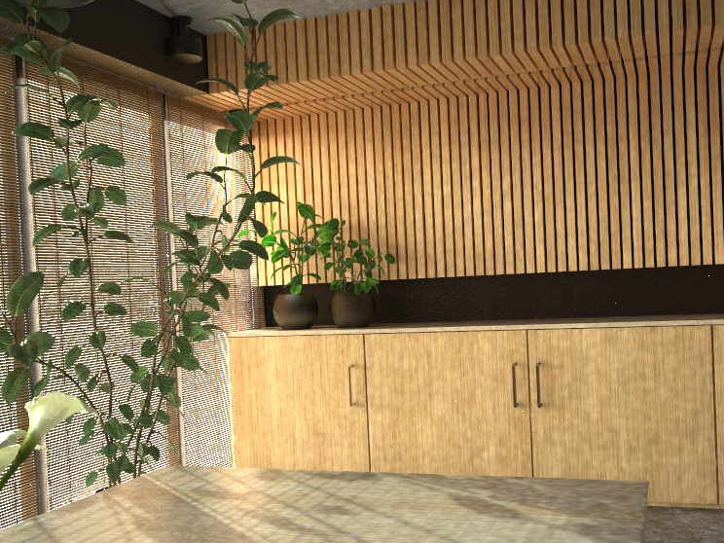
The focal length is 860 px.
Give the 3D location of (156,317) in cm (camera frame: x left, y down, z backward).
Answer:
(149, 34, -625)

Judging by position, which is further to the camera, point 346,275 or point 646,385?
point 346,275

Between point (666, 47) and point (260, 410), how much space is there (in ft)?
13.0

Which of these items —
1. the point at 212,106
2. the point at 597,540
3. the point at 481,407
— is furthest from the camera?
the point at 212,106

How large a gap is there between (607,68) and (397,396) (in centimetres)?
281

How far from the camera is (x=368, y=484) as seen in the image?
2925 millimetres

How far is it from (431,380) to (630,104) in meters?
2.52

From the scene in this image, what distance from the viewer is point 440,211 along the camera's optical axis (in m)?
6.98

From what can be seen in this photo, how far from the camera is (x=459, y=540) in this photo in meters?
2.24

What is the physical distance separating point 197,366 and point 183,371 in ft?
3.41

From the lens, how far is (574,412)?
6021 mm

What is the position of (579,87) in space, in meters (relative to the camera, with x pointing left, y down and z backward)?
(-1.65, -1.39, -6.61)

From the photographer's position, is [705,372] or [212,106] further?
[212,106]

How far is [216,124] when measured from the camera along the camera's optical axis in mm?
6996

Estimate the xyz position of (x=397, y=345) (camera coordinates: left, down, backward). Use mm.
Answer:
(-267, 560, -6462)

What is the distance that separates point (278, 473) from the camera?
10.4 feet

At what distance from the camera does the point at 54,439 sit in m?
4.97

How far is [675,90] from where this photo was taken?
20.9ft

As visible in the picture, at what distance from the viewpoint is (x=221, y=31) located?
6.35m

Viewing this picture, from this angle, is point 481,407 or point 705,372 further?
point 481,407

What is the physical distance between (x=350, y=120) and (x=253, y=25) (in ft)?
8.66

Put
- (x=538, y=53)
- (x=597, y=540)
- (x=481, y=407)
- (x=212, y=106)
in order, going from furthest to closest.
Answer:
(x=212, y=106)
(x=481, y=407)
(x=538, y=53)
(x=597, y=540)

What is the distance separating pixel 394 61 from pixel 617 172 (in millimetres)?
1935
